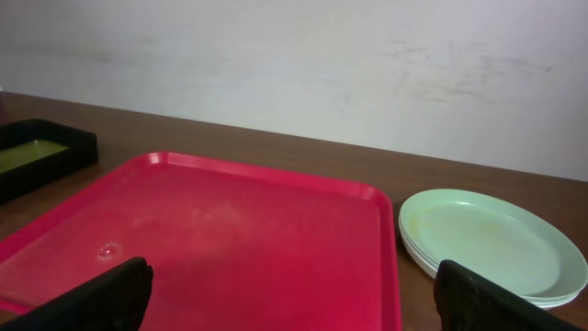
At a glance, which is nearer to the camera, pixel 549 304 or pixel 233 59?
pixel 549 304

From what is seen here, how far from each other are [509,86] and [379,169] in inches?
10.21

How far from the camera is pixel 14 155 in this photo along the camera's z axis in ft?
1.665

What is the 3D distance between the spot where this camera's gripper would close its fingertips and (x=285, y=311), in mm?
208

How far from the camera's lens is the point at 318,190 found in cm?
46.4

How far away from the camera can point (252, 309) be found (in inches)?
10.90

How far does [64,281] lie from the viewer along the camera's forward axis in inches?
11.46

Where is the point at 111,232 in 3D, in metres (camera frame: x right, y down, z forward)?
(-0.217, 0.082, 0.357)

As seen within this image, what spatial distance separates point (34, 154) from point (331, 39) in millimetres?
565

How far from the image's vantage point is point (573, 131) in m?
0.510

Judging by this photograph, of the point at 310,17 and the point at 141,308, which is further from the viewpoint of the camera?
the point at 310,17

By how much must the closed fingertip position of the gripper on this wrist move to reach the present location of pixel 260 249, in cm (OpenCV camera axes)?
(-3.6, 6.4, 25.2)

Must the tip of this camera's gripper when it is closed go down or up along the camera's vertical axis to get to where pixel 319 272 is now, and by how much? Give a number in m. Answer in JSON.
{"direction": "down", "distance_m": 0.082}

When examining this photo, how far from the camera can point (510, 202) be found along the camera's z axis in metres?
0.466

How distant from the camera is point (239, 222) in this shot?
15.23 inches

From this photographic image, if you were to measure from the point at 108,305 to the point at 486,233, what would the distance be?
0.438 m

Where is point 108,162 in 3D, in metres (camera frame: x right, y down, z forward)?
(-0.314, -0.003, 0.509)

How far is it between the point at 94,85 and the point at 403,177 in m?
0.765

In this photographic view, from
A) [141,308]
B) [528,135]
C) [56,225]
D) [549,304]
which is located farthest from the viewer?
[528,135]

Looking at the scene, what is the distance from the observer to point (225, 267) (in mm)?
320

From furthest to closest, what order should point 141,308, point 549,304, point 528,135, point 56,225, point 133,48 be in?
point 133,48 > point 528,135 > point 56,225 > point 549,304 > point 141,308

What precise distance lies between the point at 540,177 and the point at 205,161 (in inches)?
23.97

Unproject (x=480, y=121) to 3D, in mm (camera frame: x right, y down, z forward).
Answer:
(348, -78, 543)

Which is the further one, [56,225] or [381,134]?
[381,134]

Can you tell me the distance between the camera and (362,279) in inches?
12.39

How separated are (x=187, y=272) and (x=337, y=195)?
23.9cm

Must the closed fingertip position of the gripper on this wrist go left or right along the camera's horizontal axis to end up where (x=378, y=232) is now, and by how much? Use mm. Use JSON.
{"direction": "right", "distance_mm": 114}
